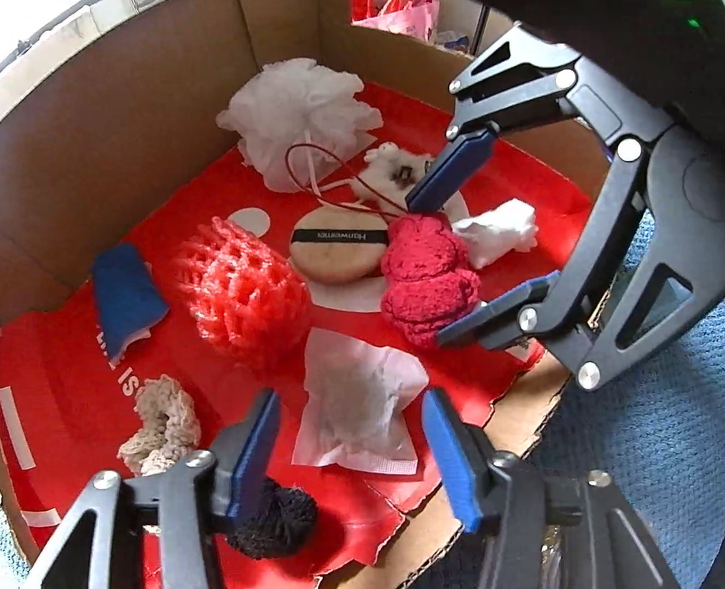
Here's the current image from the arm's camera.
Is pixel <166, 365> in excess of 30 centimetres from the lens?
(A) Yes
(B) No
B
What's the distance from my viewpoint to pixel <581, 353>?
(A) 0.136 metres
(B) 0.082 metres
B
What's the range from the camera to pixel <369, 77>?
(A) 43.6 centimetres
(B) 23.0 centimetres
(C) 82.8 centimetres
B
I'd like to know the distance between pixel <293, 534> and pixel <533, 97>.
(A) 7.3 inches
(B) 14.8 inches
A
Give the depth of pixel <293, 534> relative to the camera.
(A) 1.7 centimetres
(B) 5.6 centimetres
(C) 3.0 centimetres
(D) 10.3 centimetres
D
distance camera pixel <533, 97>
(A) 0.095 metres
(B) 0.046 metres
A
